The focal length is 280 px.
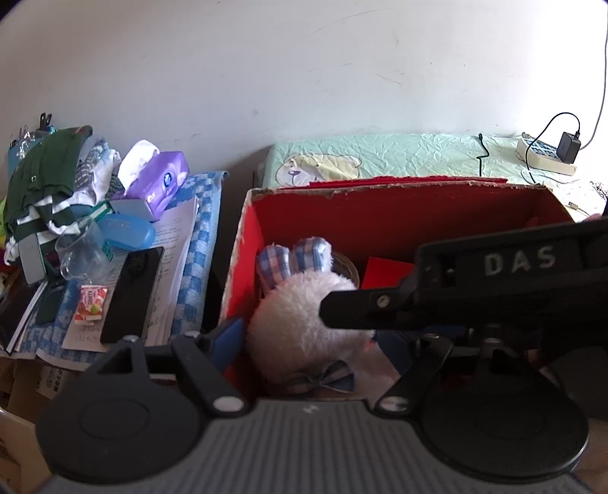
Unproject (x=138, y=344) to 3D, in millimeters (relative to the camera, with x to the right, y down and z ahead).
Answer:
(-62, 33, 83)

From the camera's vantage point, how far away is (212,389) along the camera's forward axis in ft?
0.21

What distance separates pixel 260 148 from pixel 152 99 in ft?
0.90

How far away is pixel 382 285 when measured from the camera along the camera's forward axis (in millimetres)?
248

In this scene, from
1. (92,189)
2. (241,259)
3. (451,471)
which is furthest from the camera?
(92,189)

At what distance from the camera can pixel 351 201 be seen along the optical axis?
22.7 cm

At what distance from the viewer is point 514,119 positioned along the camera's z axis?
21.03 inches

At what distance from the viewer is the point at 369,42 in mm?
431

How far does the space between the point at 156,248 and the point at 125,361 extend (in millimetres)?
358

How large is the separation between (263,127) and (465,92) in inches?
18.40

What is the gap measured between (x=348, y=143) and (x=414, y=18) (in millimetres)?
313

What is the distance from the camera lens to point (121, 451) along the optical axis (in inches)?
1.41

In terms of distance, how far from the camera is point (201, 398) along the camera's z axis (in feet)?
0.20

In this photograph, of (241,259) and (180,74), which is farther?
(180,74)

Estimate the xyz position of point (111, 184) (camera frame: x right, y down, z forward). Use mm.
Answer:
(-371, -125, 415)

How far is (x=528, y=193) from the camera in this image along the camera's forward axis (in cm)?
21.4

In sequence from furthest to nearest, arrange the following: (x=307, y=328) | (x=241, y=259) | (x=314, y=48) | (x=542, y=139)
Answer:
(x=542, y=139) > (x=314, y=48) > (x=241, y=259) > (x=307, y=328)

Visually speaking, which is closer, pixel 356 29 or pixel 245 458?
pixel 245 458

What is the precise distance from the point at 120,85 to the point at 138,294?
470 millimetres

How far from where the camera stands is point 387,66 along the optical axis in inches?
18.44

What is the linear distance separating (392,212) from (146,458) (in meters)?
0.23

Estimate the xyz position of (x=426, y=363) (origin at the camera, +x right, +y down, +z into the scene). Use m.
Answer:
(0.036, 0.035, 0.081)

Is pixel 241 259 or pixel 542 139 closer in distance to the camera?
pixel 241 259
